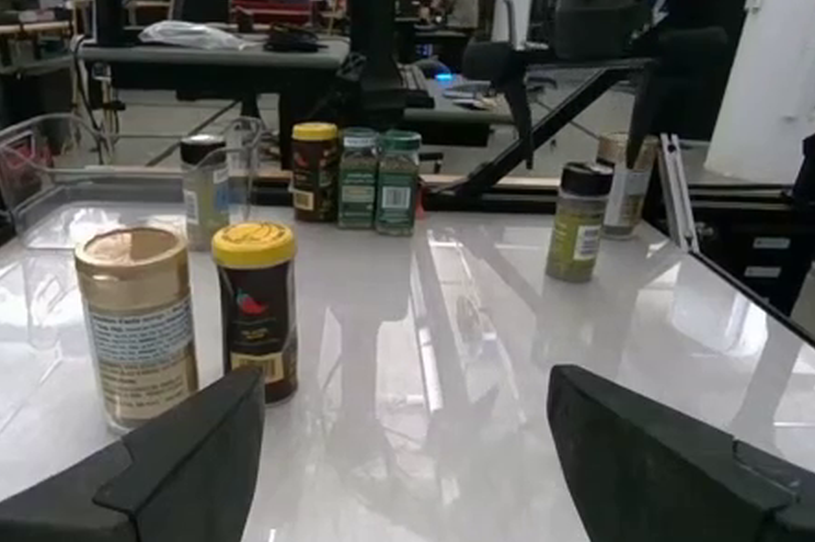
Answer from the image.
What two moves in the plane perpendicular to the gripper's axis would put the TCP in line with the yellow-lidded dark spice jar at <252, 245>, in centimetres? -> left 6.8 and down 3.8
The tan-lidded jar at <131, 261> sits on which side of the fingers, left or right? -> left
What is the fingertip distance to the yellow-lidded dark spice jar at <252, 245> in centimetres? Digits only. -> 24.0
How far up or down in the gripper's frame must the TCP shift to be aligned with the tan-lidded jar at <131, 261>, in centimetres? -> down 3.7
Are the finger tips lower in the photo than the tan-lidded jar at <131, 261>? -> yes
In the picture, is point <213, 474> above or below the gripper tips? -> below
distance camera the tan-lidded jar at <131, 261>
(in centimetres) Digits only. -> 30.4
